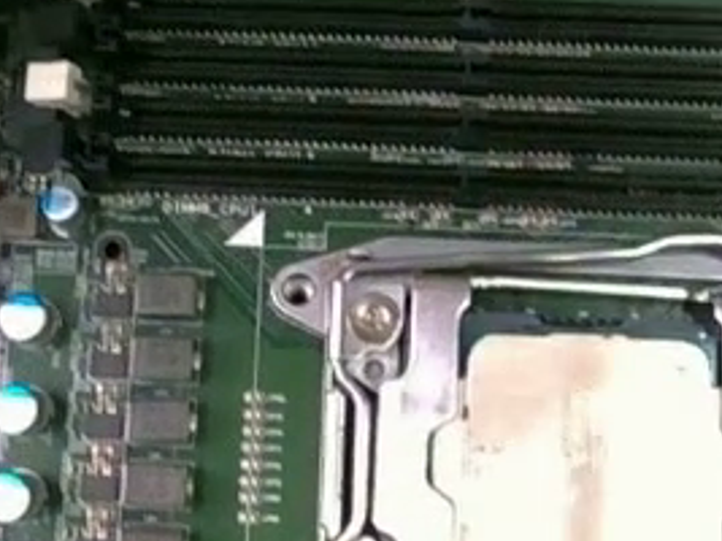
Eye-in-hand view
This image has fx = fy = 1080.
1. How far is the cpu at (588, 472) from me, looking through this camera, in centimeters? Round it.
About 17cm
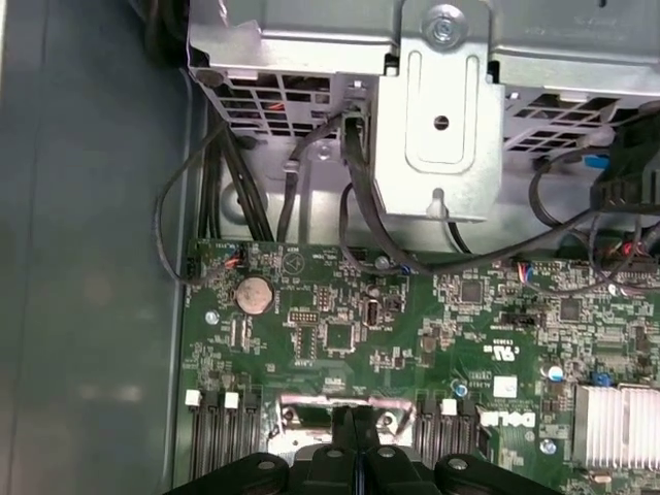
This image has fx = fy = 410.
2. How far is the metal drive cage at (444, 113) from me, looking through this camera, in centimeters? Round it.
About 15cm
